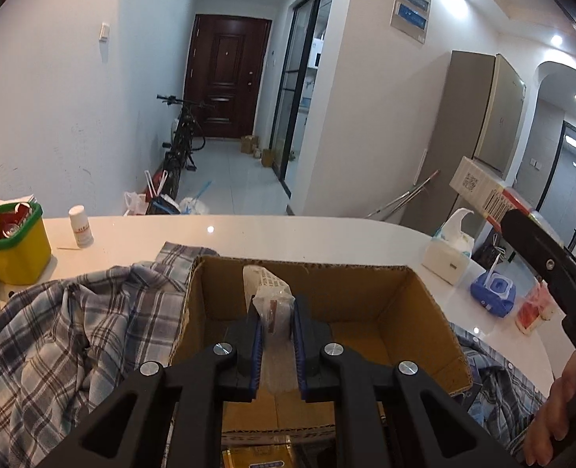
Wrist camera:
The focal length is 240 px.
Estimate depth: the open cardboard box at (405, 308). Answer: 22.0 centimeters
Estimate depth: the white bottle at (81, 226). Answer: 27.4 centimeters
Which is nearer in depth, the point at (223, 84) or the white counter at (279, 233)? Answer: The white counter at (279, 233)
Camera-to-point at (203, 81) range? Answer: 306.4 centimeters
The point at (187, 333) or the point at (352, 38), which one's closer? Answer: The point at (187, 333)
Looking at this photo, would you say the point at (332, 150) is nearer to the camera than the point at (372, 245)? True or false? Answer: False
